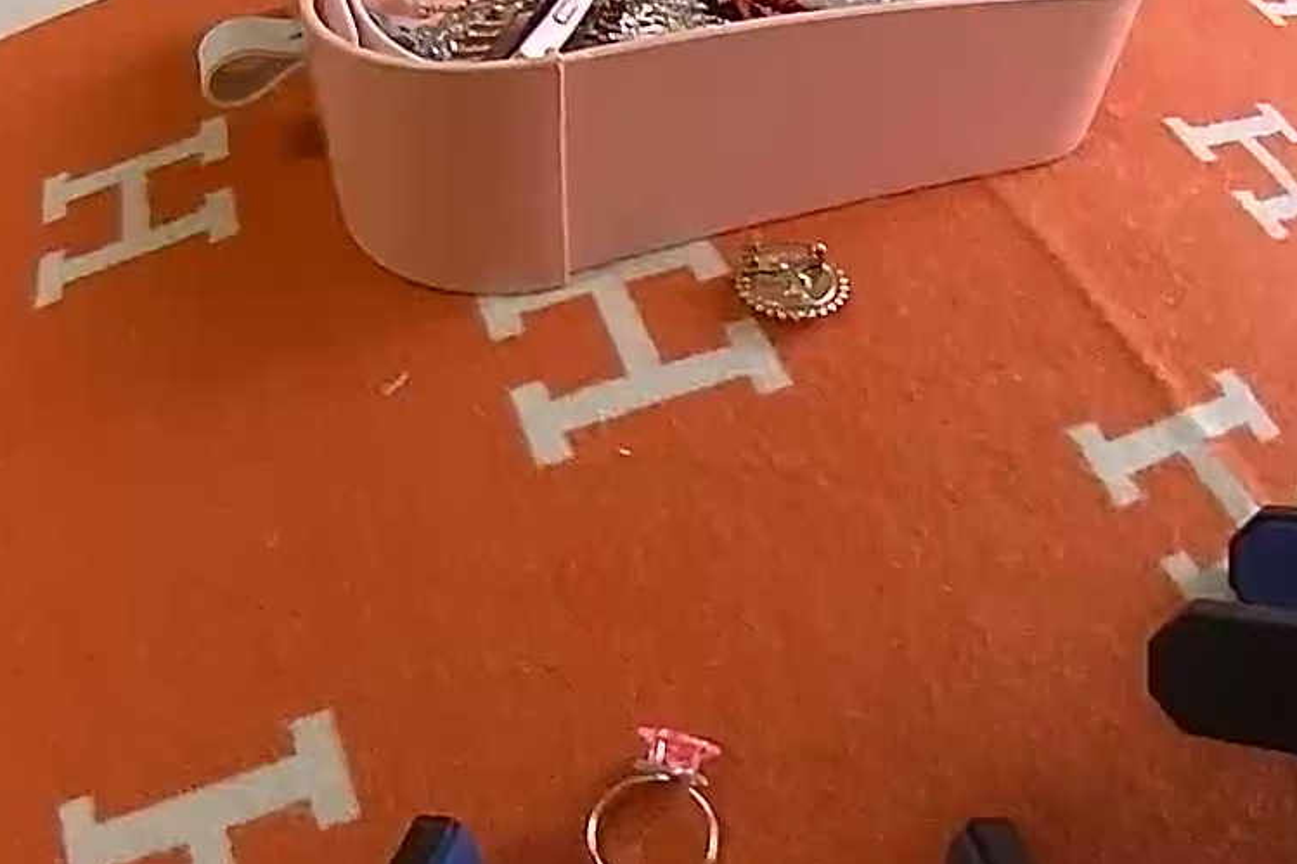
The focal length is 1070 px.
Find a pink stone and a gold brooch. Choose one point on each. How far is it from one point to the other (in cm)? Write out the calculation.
Pink stone: pixel (657, 830), depth ≈ 13.6 cm
Gold brooch: pixel (790, 279), depth ≈ 18.3 cm
Difference in the image plane ≈ 8.7 cm
Depth difference = 18.3 − 13.6 = 4.7 cm
Straight-line distance = √(difference in the image plane² + depth difference²) = √(8.7² + 4.7²) = 9.9 cm
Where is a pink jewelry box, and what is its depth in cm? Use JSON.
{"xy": [748, 116], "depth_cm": 17.0}
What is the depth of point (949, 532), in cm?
16.3
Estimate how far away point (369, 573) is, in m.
0.152
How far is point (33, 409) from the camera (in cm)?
16.2
